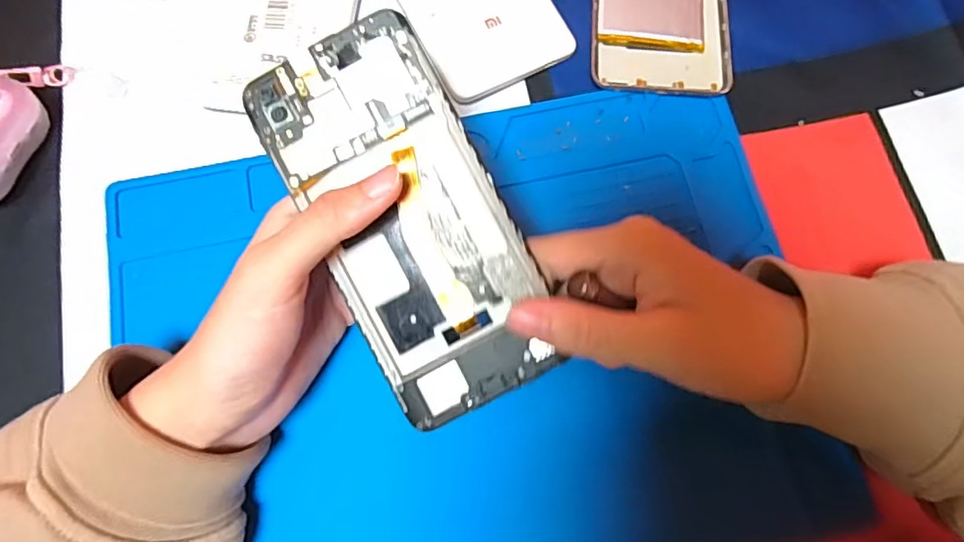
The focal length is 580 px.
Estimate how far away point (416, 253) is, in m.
0.218
